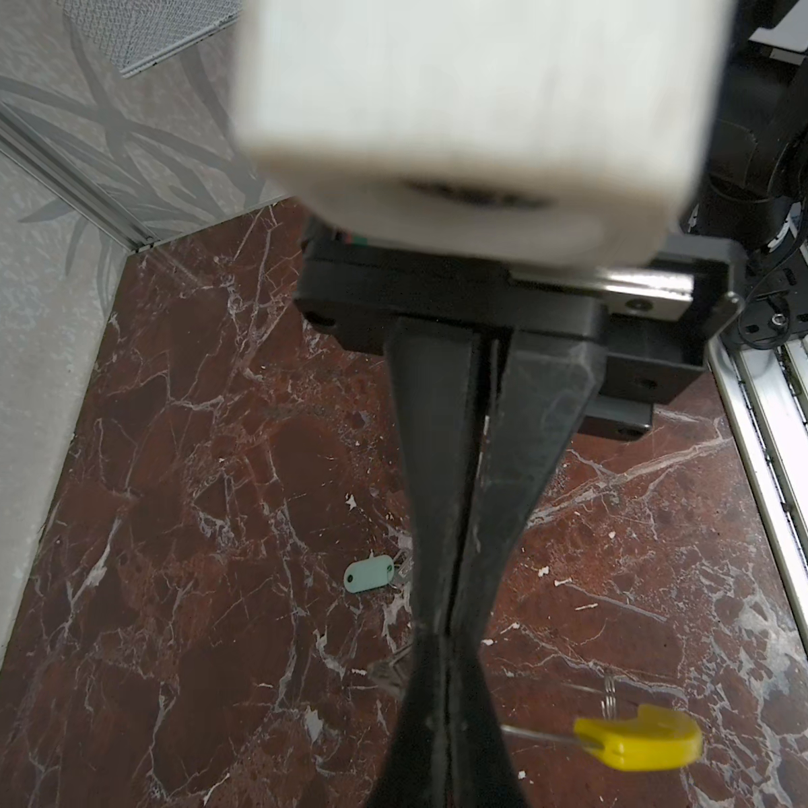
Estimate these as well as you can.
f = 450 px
Question: How far does the key seen at x=367, y=575 sit from the gripper fingertips? Give it in millimetres.
Answer: 298 mm from the fingertips.

